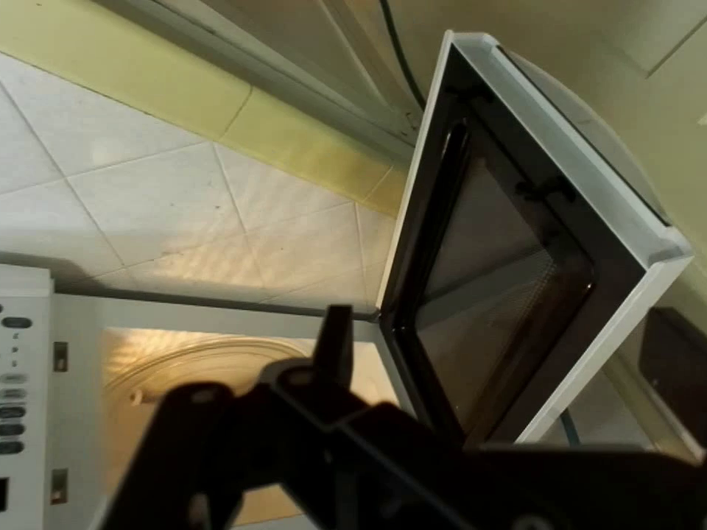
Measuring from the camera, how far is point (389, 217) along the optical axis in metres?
0.57

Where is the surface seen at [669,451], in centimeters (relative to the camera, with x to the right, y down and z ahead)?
(26.6, 15.7, 43.6)

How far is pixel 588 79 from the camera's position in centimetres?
75.2

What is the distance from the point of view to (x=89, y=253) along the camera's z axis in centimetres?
48.2

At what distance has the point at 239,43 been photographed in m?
0.45

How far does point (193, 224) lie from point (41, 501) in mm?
241

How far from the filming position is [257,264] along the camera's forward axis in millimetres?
559

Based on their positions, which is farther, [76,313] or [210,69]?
[76,313]

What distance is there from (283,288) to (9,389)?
0.914 ft

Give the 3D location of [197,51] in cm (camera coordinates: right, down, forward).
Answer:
(-10.9, -15.0, 38.8)

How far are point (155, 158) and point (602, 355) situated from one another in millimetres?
352

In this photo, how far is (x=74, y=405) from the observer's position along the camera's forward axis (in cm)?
39.3

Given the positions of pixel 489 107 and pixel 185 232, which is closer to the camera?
pixel 489 107

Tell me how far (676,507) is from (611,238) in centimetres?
22.8

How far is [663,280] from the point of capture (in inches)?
10.57

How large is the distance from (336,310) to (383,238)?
0.44 meters

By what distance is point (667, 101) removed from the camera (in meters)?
0.66

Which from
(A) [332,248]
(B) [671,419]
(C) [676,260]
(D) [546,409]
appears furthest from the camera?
(A) [332,248]

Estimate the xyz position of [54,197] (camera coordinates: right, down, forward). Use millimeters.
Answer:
(-226, -51, 429)

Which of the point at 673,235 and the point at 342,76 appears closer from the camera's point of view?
the point at 673,235

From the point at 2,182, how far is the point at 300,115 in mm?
219

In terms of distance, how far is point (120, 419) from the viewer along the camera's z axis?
0.59 m

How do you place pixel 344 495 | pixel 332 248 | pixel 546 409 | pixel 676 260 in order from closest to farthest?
pixel 344 495, pixel 676 260, pixel 546 409, pixel 332 248
